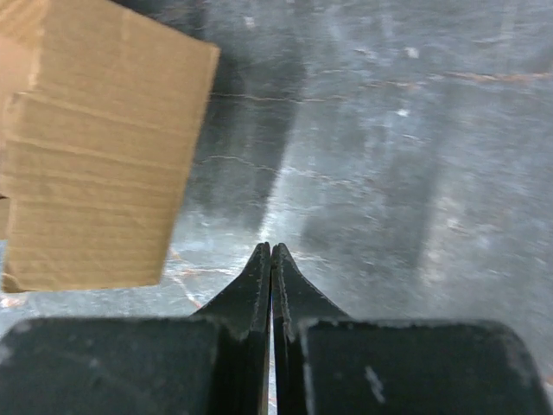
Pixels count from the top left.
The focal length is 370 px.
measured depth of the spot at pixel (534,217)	0.144m
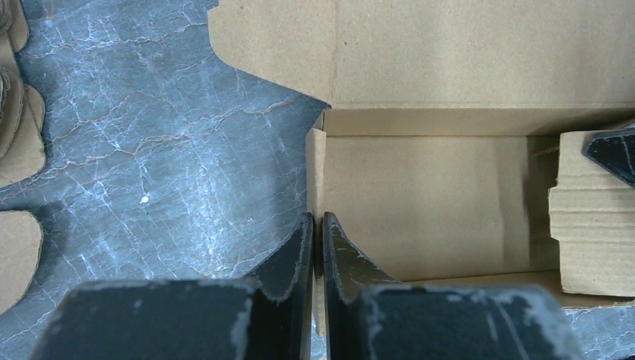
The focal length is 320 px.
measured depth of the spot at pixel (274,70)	0.142m
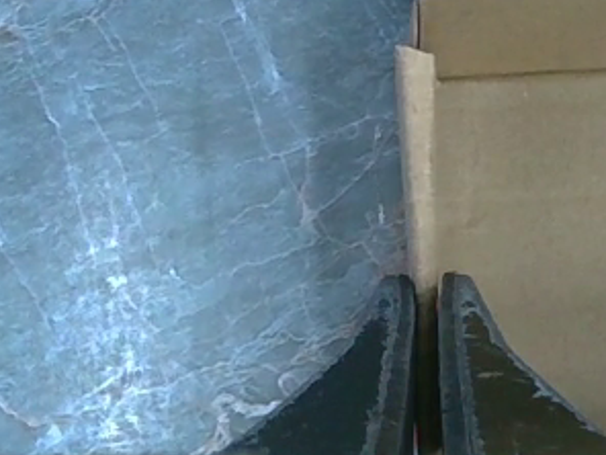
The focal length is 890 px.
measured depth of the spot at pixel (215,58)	0.186m
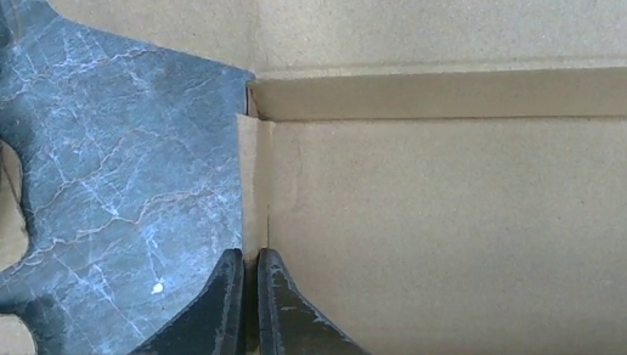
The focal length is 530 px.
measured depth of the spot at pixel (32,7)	0.185m
